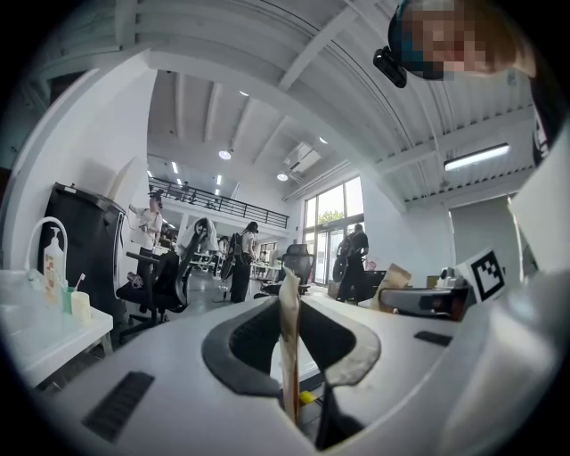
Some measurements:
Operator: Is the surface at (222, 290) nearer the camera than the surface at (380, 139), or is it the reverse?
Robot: The surface at (380, 139)
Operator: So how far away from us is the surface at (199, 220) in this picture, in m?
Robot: 1.05 m
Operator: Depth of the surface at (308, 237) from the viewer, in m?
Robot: 6.05 m
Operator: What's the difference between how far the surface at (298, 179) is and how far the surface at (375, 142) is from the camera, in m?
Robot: 4.62 m
